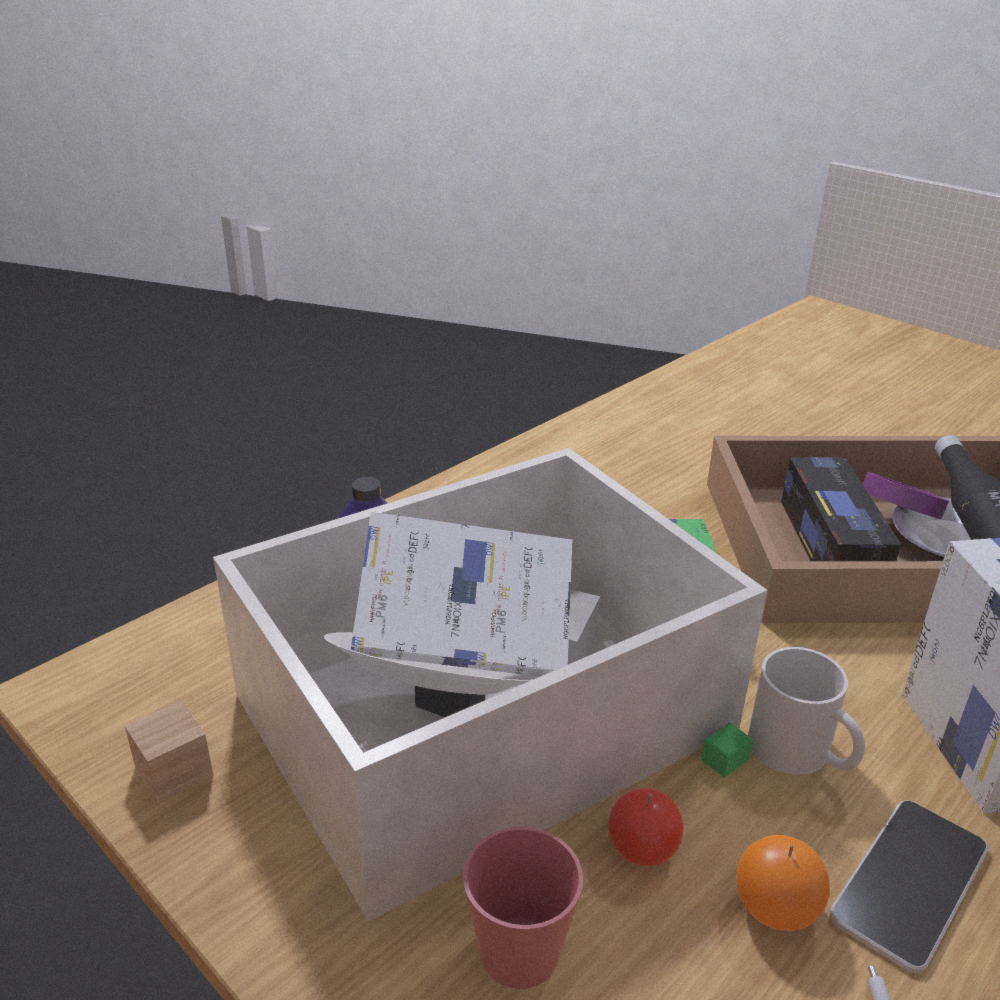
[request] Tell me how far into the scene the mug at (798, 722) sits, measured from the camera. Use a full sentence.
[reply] The picture puts the mug at (798, 722) at a depth of 886 millimeters.
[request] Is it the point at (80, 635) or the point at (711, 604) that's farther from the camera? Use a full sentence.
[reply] Comparing the point at (711, 604) and the point at (80, 635), the more distant object is the point at (80, 635).
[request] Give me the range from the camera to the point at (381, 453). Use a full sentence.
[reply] Measured from the camera, the point at (381, 453) is 2780 millimeters away.
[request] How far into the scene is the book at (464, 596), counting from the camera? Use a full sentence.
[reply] Looking through the camera, the book at (464, 596) is about 877 millimeters away.
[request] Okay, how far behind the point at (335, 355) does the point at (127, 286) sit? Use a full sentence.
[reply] The point at (127, 286) is farther from the camera than the point at (335, 355) by 521 millimeters.
